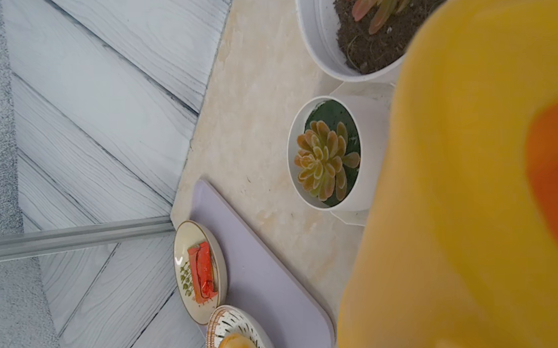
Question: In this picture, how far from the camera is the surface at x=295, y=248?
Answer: approx. 41.3cm

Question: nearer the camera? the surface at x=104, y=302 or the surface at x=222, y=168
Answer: the surface at x=222, y=168

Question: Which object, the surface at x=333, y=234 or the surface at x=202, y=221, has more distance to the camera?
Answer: the surface at x=202, y=221

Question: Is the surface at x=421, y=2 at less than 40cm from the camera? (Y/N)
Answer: Y

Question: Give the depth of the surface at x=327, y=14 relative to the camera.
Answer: approx. 23.4cm

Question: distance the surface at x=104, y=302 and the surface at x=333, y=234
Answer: approx. 50.7cm

